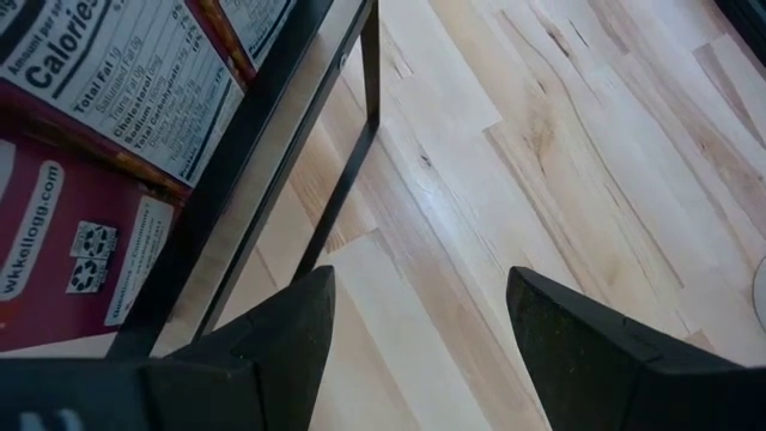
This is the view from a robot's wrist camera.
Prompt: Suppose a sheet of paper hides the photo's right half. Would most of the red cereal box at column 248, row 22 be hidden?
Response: No

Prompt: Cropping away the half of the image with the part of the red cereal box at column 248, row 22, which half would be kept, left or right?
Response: Right

